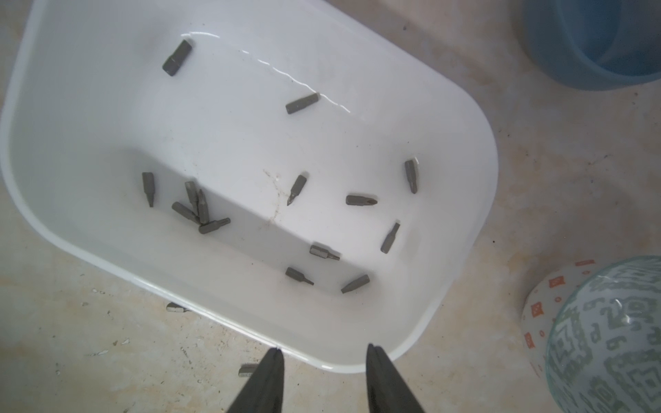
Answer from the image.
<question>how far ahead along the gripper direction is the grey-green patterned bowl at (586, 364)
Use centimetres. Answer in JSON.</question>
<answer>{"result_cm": 2.4}</answer>
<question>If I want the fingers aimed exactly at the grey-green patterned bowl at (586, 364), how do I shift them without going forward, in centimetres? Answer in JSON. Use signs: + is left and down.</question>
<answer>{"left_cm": -15.2, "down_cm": 4.6}</answer>
